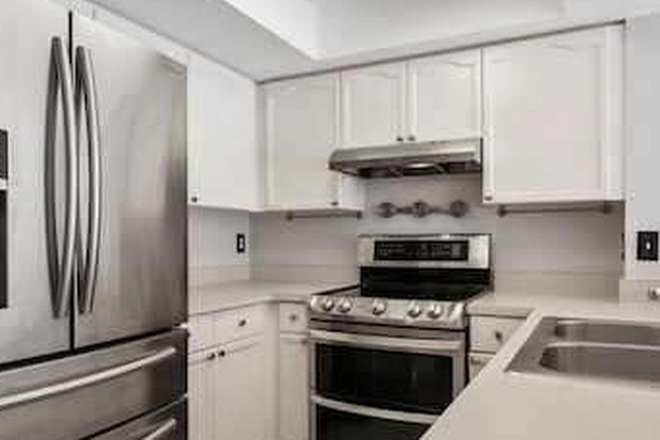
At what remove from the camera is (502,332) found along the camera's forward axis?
2.09m

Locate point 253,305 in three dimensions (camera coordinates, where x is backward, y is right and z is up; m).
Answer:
(-2.52, -0.36, -0.42)

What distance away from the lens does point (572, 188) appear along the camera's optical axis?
2266 mm

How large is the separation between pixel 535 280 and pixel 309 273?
52.1 inches

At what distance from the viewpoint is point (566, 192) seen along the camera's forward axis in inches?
89.3

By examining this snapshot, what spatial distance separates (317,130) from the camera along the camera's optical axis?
2.88 m

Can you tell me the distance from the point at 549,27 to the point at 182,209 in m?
1.76

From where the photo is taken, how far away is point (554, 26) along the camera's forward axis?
227cm

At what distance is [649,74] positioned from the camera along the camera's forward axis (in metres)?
2.15

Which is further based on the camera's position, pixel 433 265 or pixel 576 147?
pixel 433 265

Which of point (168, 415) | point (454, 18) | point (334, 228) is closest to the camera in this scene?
point (168, 415)

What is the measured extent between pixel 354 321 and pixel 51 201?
1.39m

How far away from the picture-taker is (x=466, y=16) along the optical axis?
2.38 metres

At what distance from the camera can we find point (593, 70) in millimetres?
2248

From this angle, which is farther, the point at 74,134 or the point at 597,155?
the point at 597,155

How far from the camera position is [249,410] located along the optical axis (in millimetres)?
2471

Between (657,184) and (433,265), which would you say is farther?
(433,265)

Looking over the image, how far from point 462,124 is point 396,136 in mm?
337

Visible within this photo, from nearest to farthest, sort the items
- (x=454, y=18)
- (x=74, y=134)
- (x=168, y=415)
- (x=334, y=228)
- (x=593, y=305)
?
1. (x=74, y=134)
2. (x=168, y=415)
3. (x=593, y=305)
4. (x=454, y=18)
5. (x=334, y=228)

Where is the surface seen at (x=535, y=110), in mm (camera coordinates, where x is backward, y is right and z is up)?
(-2350, 946, 494)

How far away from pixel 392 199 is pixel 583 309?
130cm

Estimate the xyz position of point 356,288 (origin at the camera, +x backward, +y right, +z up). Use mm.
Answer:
(-2774, 148, -375)

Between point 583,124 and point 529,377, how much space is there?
1.60 m
